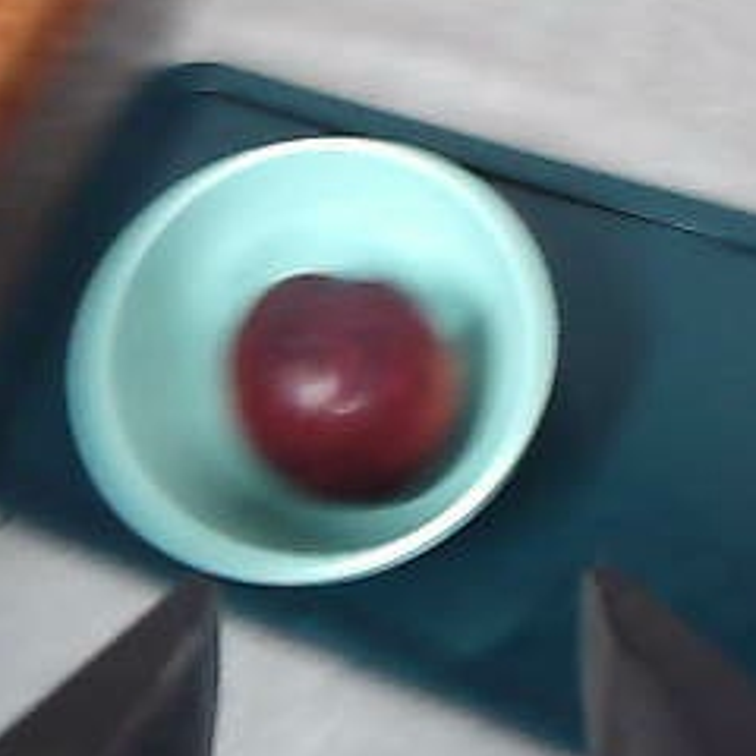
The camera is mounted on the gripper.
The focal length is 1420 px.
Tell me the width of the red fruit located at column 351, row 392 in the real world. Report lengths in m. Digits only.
0.059
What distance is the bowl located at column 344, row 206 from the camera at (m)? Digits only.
0.393
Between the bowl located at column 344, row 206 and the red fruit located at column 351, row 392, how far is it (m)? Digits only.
0.065
